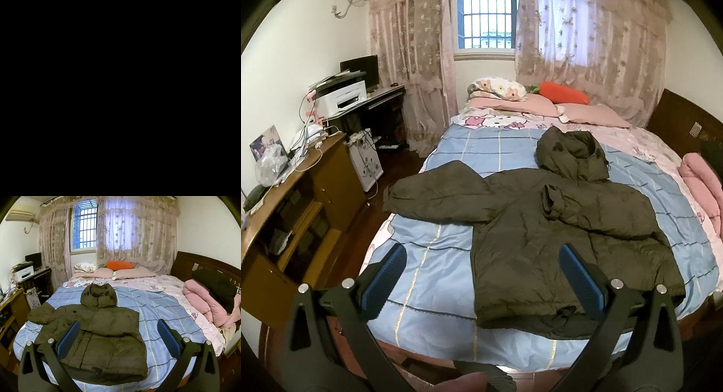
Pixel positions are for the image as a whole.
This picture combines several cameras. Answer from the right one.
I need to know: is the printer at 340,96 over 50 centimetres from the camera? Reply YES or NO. YES.
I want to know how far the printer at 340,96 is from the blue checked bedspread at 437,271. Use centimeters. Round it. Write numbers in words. One hundred twenty-seven centimetres.
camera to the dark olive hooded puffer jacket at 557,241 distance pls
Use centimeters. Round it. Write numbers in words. Forty-one centimetres.
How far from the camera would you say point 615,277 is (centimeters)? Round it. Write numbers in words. Thirty-one centimetres.
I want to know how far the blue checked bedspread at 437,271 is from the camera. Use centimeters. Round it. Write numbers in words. Thirty-eight centimetres.
